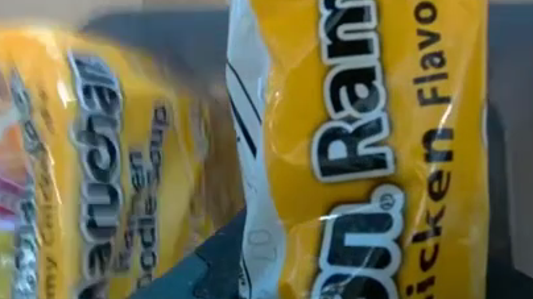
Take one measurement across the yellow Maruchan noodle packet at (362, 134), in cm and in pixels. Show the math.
True span ≈ 3.8 cm
Opposite edges: (241, 136), (481, 134)
Span in the image = √((481 - 241)² + (136 - 134)²) = 240 px
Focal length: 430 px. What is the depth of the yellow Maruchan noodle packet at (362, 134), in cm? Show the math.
Distance = focal length · true span / span in the image = 430 · 3.8 / 240 = 6.8 cm
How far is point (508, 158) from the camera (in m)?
0.208
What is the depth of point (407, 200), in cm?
6.2
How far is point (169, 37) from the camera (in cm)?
19.5
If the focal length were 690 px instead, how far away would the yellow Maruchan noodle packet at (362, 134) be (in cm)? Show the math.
Distance = focal length · true span / span in the image = 690 · 3.8 / 240 = 10.9 cm
